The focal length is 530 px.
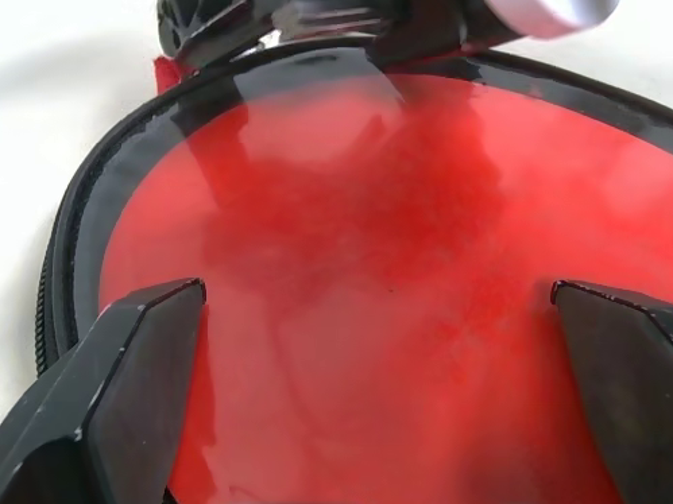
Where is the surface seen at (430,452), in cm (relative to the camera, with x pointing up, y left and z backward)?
(-3.4, -1.6, -9.0)

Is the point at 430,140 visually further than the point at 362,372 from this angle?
Yes

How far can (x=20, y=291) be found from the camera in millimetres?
127

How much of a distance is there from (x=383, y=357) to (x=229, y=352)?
1.16 inches

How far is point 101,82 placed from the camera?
0.19 metres

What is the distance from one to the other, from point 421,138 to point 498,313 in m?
0.06

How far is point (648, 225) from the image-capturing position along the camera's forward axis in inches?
5.03

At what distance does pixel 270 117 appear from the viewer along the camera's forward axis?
146 millimetres

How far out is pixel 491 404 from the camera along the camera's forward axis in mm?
96

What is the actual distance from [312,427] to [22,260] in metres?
0.09

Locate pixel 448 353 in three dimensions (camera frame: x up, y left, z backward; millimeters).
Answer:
(-20, -22, -103)

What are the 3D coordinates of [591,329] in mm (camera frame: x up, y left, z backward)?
(-14, -45, -93)

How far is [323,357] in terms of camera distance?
103mm

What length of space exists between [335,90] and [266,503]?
0.11 metres

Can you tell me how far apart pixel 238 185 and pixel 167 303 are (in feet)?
0.17

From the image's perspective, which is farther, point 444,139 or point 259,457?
point 444,139

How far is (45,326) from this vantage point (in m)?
0.10

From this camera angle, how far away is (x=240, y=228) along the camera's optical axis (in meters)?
0.12

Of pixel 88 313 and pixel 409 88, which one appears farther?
pixel 409 88

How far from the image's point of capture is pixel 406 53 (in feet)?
0.46

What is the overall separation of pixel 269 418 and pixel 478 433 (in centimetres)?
3.7
